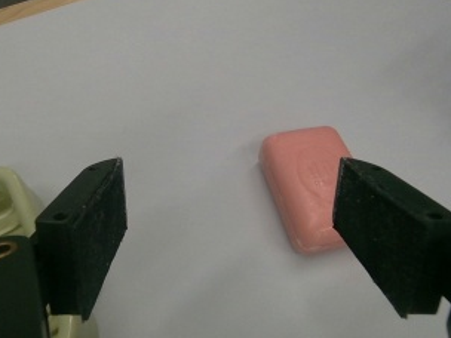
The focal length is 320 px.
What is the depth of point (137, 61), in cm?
29.0
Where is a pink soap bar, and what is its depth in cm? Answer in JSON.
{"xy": [303, 153], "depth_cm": 19.7}
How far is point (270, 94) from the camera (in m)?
0.267
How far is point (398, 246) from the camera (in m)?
0.074
